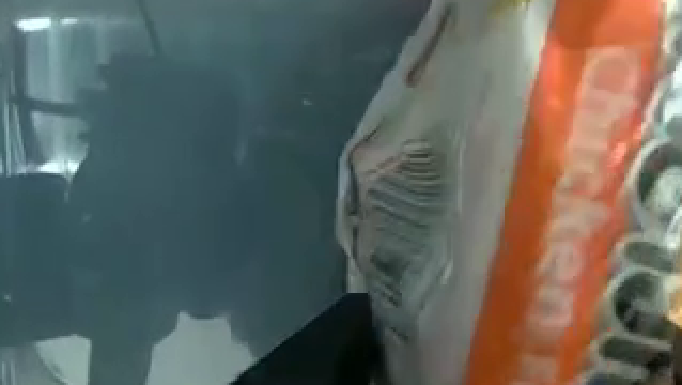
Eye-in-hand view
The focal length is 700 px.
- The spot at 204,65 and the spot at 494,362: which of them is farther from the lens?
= spot at 204,65
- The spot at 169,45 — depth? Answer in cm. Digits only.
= 16.6
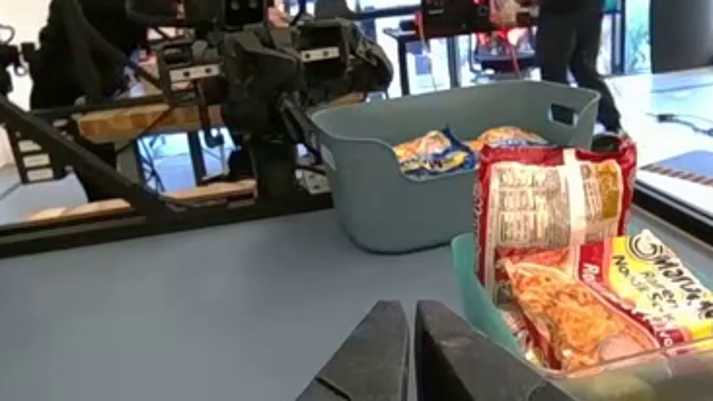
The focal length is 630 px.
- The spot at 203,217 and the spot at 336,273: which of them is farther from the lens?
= spot at 203,217
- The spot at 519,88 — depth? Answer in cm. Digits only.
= 80.3
